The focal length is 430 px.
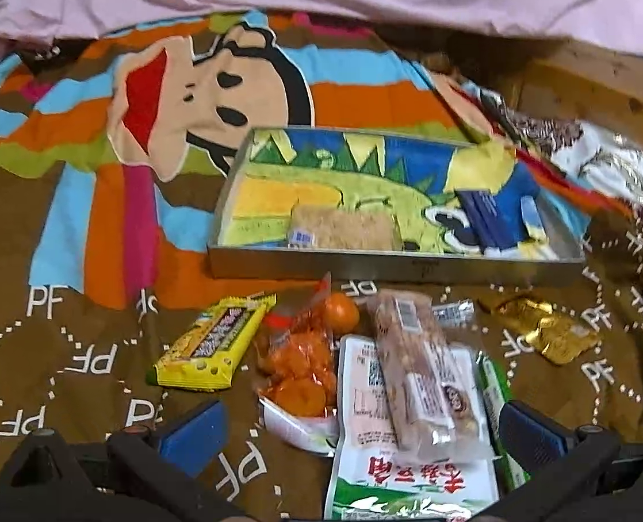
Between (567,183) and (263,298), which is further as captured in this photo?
(567,183)

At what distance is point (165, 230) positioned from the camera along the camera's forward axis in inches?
14.36

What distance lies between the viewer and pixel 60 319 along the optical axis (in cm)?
26.1

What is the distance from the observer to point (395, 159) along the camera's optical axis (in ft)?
1.758

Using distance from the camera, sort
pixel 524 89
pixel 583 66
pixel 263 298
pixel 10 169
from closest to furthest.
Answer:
1. pixel 263 298
2. pixel 10 169
3. pixel 583 66
4. pixel 524 89

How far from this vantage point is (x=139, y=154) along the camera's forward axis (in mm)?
418

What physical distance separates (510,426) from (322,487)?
0.121 meters

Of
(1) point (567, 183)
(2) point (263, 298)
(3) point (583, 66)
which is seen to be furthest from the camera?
(3) point (583, 66)

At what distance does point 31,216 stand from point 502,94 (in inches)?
34.69

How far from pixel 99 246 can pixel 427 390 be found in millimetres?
294

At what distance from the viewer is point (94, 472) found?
81 millimetres

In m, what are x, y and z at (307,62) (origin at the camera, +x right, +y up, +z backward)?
(-0.026, 0.307, -0.608)

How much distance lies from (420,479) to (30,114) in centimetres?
62.1

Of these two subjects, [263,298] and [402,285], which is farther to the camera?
[402,285]

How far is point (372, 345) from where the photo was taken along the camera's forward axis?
289 mm

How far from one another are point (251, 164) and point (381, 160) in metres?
0.164

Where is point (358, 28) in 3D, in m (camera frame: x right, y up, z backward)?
(0.056, 0.427, -0.696)

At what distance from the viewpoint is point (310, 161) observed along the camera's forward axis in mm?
523

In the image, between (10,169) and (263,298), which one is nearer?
(263,298)

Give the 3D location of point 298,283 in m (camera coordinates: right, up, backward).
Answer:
(-0.020, -0.019, -0.361)

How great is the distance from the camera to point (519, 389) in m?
0.260

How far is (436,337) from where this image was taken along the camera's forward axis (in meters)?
0.262

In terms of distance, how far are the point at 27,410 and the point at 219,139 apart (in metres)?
0.399
